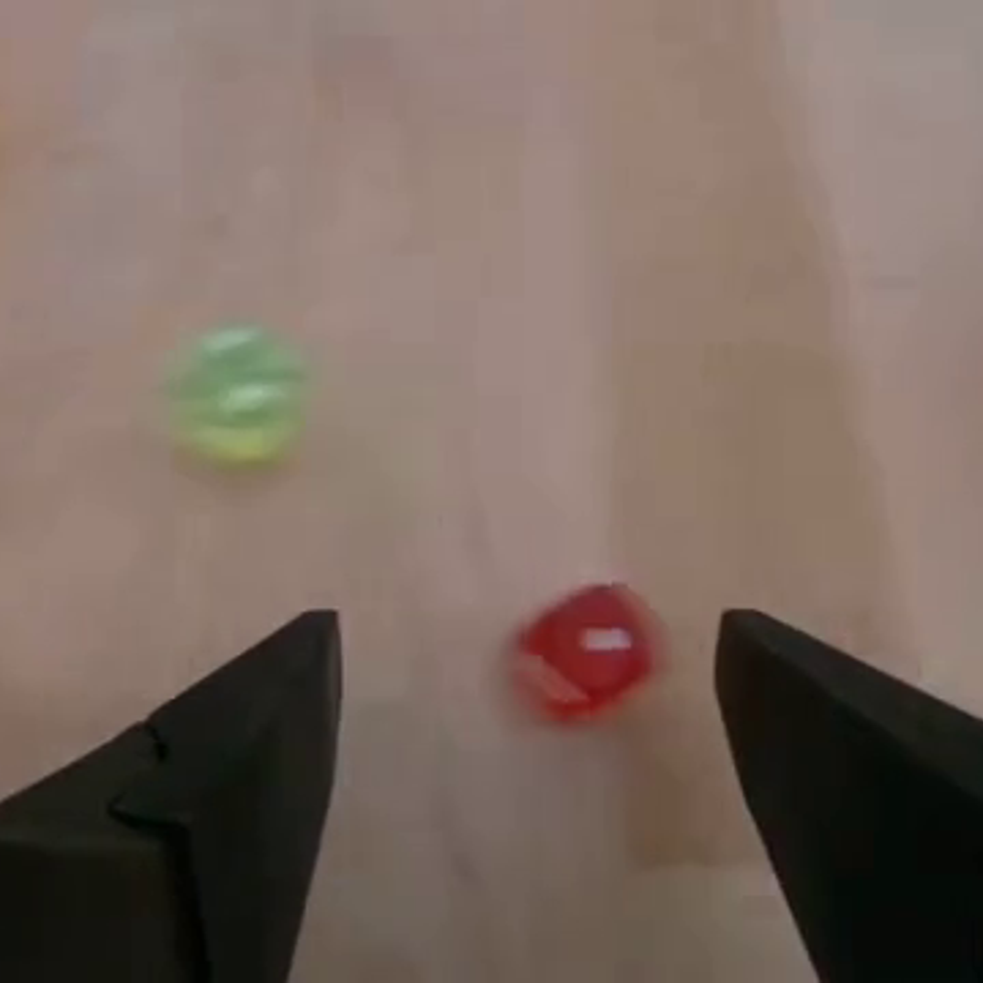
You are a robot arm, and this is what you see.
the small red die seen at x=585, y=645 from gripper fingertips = 0.4 inches
